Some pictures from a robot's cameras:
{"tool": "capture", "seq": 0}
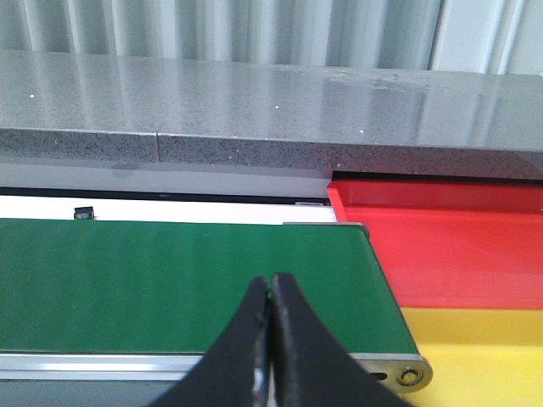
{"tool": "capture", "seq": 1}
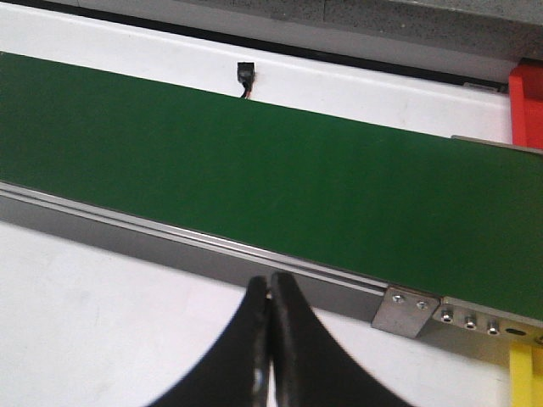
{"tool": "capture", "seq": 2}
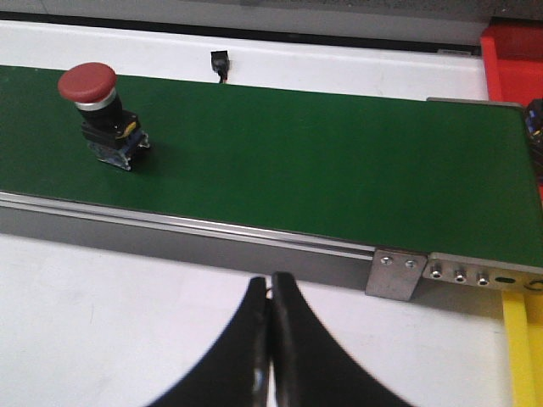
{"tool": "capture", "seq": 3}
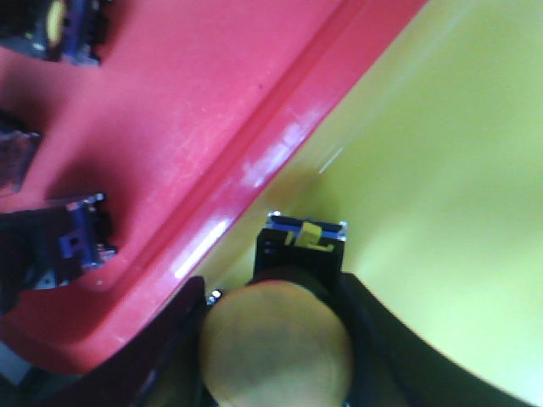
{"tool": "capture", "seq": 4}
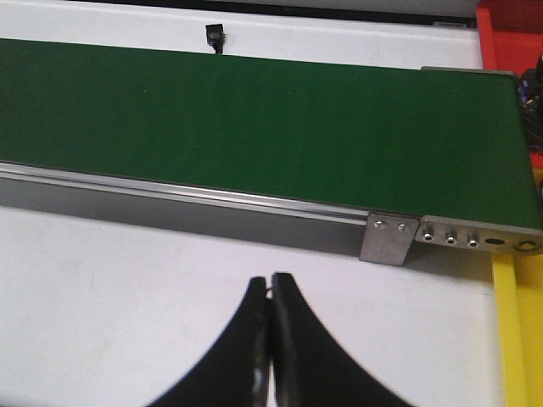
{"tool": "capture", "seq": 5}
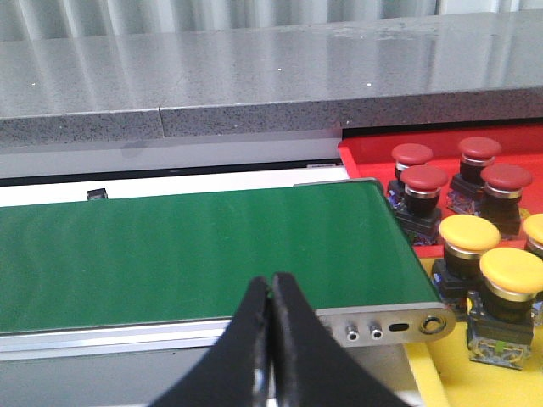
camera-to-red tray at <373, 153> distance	54.4 centimetres
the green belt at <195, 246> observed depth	30.6 centimetres
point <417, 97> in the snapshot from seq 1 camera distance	49.6 centimetres
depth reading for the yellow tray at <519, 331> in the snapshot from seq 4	27.0 centimetres
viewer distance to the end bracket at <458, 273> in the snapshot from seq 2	26.9 centimetres
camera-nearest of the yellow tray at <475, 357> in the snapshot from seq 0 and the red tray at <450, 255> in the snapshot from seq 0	the yellow tray
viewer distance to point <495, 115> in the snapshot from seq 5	50.8 centimetres
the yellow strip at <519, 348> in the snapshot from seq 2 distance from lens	26.9 centimetres
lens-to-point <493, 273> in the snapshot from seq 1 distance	28.0 centimetres
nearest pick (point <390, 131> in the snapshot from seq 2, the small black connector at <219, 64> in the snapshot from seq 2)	point <390, 131> in the snapshot from seq 2
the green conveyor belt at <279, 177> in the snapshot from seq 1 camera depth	33.2 centimetres
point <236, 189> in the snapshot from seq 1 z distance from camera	32.6 centimetres
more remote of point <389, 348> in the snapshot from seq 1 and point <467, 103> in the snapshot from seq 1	point <467, 103> in the snapshot from seq 1
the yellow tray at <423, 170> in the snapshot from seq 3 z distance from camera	15.9 centimetres
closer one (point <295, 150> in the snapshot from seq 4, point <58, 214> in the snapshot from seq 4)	point <295, 150> in the snapshot from seq 4
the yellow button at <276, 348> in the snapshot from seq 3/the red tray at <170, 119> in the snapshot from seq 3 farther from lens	the red tray
